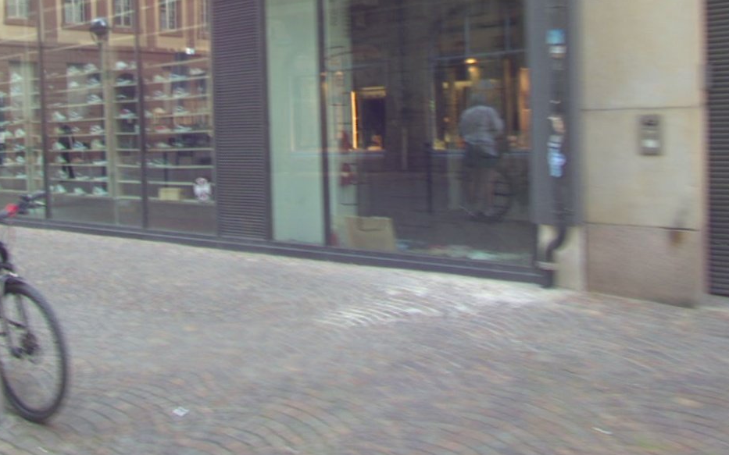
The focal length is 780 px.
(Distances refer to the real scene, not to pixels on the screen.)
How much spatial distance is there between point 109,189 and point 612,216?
7998 millimetres

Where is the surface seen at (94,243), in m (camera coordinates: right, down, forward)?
(-3.29, 0.22, 9.17)

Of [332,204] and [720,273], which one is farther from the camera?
[332,204]

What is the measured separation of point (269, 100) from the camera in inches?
316

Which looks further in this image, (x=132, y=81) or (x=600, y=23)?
(x=132, y=81)

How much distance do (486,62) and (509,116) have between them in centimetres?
84

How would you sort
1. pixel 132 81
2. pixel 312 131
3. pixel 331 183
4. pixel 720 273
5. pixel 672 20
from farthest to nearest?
pixel 132 81 > pixel 312 131 > pixel 331 183 > pixel 720 273 > pixel 672 20

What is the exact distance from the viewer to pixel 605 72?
20.3 ft

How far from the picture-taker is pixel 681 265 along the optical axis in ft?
20.1

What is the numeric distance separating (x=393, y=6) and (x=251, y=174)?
11.2 metres

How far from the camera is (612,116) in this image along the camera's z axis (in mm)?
6220

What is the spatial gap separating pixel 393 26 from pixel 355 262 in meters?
11.8

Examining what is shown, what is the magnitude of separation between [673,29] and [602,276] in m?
1.83

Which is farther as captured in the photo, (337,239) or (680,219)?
(337,239)

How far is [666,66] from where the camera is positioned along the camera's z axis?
5.96 meters

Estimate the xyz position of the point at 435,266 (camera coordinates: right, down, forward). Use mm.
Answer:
(577, 318, 7040)

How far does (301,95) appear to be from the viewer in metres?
8.17

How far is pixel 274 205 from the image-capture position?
8.16 meters

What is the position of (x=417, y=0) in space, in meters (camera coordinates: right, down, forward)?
(1.17, -5.02, 17.81)

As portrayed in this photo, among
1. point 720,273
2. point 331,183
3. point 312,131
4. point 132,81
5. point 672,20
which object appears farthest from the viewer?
point 132,81

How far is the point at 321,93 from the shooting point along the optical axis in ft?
24.8

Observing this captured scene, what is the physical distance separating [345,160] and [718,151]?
10.9ft

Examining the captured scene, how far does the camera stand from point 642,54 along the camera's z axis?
6038mm
